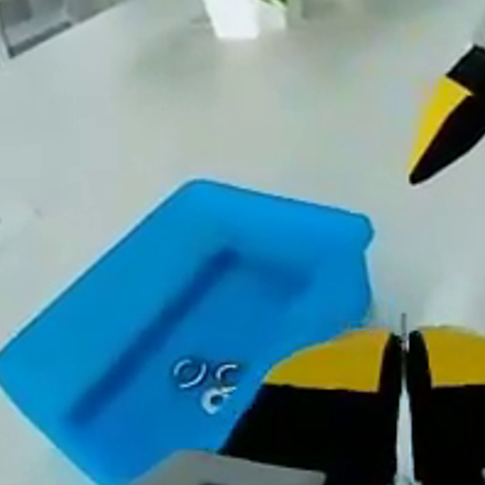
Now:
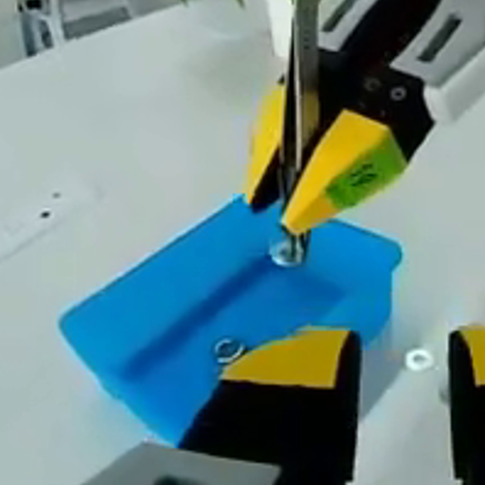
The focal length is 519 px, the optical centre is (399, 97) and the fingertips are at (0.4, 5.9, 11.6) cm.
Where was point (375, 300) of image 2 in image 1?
[349, 284]
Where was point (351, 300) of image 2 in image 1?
[319, 288]
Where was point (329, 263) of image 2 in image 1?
[291, 250]
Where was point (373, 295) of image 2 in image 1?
[345, 279]
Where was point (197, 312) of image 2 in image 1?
[149, 332]
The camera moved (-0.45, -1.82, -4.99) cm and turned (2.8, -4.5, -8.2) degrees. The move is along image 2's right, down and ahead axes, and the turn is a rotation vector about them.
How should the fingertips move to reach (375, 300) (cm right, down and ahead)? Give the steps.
In image 1: (349, 284)
Lens distortion: too large to triangulate
Estimated depth ~ 27.1 cm
Right of the camera ~ -1.3 cm
Down from the camera ~ 11.2 cm
From the fingertips = (right, down, depth) - fingertips = (-1.3, 11.2, 27.1) - (0.4, 5.9, 11.6) = (-1.7, 5.3, 15.5) cm
Between the fingers? no
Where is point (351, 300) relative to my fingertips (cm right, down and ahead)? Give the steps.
In image 1: (319, 288)
Lens distortion: too large to triangulate
Estimated depth ~ 24.9 cm
Right of the camera ~ -2.5 cm
Down from the camera ~ 10.3 cm
From the fingertips = (right, down, depth) - fingertips = (-2.5, 10.3, 24.9) - (0.4, 5.9, 11.6) = (-2.9, 4.4, 13.3) cm
Between the fingers? no
